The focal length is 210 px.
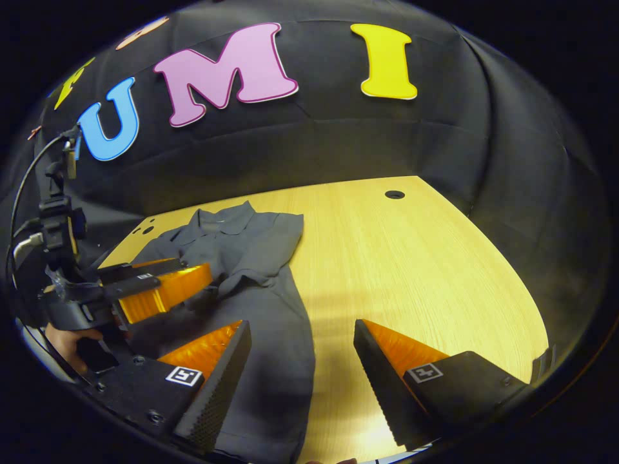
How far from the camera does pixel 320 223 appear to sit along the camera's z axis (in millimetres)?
460

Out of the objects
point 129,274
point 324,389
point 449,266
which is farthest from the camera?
point 449,266

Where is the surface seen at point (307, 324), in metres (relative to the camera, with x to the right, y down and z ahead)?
(-0.001, 0.133, 0.239)

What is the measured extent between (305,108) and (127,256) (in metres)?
0.748

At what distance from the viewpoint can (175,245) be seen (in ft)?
1.618

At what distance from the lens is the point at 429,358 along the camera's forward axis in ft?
0.244

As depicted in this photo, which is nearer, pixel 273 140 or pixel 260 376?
pixel 260 376

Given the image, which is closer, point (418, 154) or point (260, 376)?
point (260, 376)

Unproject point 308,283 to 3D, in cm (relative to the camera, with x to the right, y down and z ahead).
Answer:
(-0.1, 9.1, 31.5)

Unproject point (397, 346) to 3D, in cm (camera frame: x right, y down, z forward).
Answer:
(5.2, 7.4, 9.5)

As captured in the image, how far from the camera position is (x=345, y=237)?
15.81 inches

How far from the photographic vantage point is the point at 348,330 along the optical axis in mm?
231

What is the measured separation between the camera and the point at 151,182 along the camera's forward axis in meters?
0.558

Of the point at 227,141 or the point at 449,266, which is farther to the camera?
the point at 227,141

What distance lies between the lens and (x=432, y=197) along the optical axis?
0.484 m

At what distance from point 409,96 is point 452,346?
624 mm

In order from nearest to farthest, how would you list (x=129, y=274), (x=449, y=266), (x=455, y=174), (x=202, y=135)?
1. (x=129, y=274)
2. (x=449, y=266)
3. (x=202, y=135)
4. (x=455, y=174)

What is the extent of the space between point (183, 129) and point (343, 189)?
516mm

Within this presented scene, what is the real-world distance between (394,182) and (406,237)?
0.307 m

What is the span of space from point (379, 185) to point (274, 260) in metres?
0.428

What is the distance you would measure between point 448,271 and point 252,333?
1.032ft

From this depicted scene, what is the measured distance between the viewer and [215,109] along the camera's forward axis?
0.408 meters

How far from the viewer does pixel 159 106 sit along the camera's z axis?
1.156 feet
